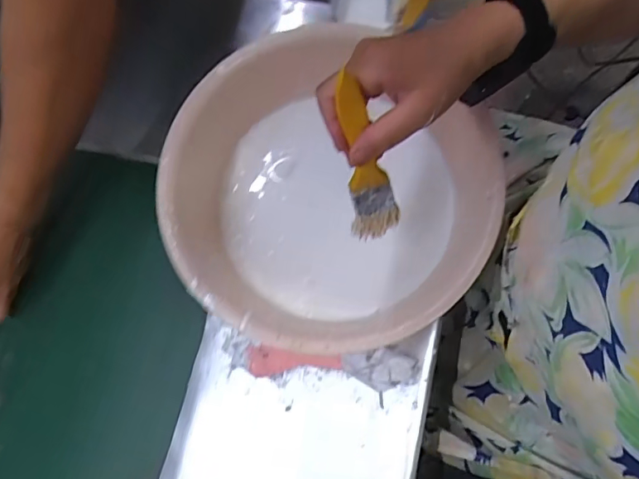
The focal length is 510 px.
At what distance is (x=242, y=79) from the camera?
51.6 cm

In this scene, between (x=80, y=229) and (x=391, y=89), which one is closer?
(x=391, y=89)

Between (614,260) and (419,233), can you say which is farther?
(419,233)

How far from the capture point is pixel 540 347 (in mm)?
358

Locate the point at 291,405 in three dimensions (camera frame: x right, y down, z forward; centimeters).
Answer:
(-2.8, 17.6, 54.3)

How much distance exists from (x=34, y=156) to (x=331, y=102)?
12.07 inches

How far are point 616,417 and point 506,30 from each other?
0.270m

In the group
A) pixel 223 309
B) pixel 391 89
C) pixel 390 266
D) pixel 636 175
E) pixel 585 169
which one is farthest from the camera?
pixel 390 266

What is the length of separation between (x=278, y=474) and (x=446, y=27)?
451 millimetres

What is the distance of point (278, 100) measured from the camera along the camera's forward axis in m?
0.550

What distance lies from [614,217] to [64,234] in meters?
0.591

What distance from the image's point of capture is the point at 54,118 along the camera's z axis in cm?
48.1

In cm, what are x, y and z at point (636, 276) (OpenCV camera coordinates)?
(16.6, 2.0, 25.2)

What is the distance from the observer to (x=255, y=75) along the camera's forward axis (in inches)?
20.28

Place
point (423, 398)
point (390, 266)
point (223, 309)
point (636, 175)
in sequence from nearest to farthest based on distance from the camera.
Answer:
1. point (636, 175)
2. point (223, 309)
3. point (423, 398)
4. point (390, 266)

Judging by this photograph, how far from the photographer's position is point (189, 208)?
0.539 metres

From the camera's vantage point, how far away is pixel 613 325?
0.266 meters

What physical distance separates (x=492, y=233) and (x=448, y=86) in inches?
5.85

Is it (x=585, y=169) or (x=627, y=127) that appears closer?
(x=627, y=127)

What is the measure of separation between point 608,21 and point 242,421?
499 millimetres

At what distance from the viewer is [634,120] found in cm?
28.3

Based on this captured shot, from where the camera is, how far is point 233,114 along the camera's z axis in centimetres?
54.5

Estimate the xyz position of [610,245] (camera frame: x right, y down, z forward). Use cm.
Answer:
(16.6, 0.3, 27.6)
